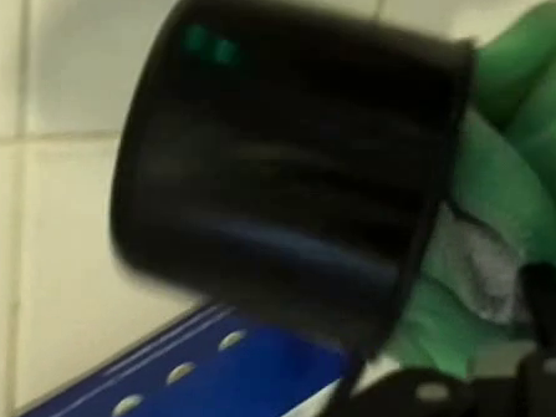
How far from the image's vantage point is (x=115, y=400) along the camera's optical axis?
1.076 ft

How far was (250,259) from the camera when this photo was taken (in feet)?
0.591

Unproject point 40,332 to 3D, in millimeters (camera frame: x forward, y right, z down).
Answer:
(322, -79, 42)

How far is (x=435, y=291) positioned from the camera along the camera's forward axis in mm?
175

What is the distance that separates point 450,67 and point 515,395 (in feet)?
0.240

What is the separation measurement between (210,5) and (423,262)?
0.066m

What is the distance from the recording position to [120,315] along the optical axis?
33.4 centimetres

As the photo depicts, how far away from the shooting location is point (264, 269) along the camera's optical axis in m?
0.180

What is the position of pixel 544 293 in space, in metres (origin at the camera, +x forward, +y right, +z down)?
(0.148, 0.045, 0.014)

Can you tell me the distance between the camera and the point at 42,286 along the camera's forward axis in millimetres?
312

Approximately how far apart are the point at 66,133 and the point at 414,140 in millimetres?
147

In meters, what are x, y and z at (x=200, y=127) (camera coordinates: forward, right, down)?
(0.176, -0.014, -0.015)

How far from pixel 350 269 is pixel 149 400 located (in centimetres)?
17.0

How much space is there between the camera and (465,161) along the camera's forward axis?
168mm

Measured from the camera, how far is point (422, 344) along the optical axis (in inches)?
6.97

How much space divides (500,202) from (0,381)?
21.9 centimetres

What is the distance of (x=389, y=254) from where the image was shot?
0.553 feet
